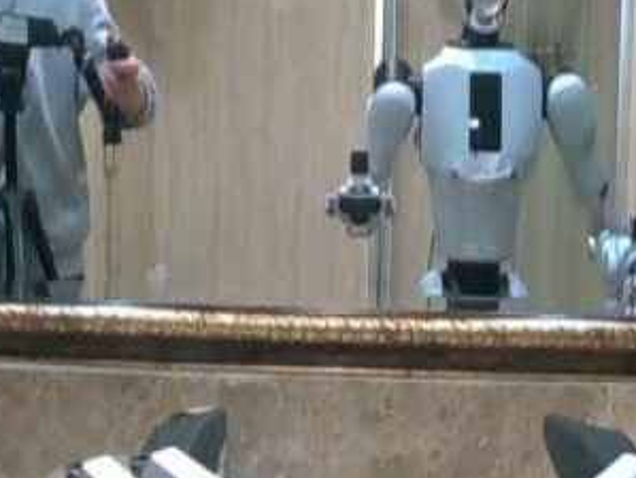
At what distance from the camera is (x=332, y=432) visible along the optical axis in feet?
1.97

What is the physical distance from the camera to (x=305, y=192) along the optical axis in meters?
3.18

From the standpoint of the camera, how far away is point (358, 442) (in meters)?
0.60

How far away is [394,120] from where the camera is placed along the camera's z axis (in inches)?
38.26

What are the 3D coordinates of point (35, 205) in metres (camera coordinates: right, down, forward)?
(-0.350, -0.032, 0.891)

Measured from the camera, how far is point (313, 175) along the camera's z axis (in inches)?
121.86

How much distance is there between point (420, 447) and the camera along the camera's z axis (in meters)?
0.61

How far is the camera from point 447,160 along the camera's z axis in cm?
96.7

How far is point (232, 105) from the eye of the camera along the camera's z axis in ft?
10.49

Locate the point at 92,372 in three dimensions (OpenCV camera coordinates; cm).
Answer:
(-18.0, 8.1, 57.6)

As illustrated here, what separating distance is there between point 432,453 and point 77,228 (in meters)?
0.54

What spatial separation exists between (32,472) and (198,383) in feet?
0.44

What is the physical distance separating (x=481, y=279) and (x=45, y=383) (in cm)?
59.6

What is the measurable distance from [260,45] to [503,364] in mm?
2708

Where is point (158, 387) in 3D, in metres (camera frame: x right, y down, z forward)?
(-0.129, 0.091, 0.582)

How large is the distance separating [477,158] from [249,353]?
1.583ft

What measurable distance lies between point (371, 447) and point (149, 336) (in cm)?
19.8

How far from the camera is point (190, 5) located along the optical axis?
3.20 metres
